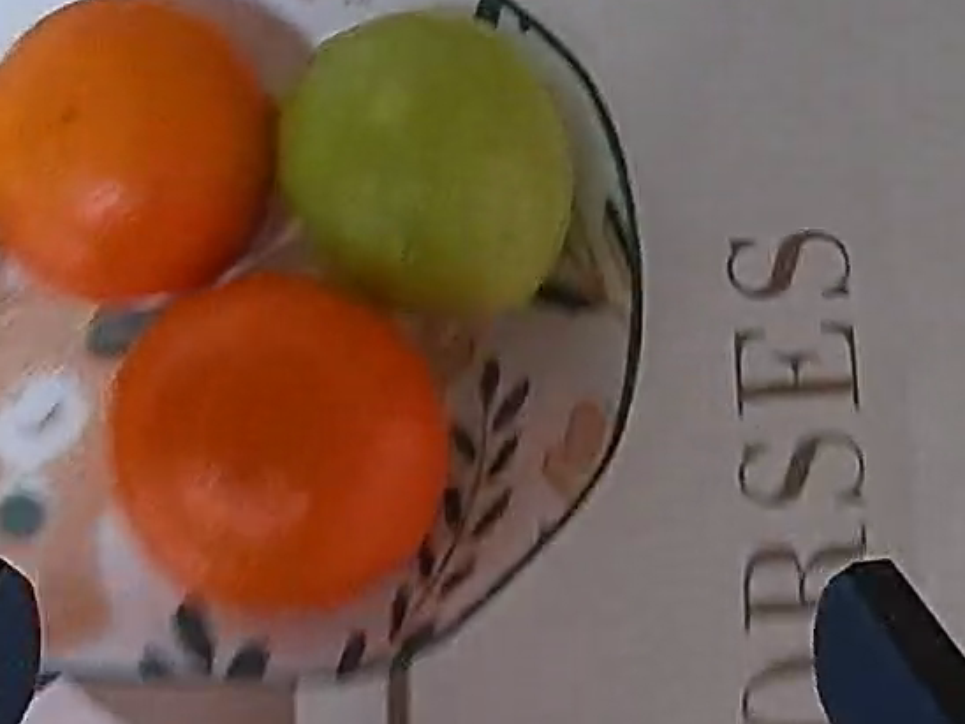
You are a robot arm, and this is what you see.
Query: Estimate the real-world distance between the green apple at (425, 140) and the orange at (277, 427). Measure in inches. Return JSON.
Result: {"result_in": 2.2}
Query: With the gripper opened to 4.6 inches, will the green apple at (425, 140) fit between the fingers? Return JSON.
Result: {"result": true}
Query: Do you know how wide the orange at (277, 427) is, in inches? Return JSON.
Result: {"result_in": 2.3}
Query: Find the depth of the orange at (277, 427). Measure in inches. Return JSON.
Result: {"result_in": 7.0}
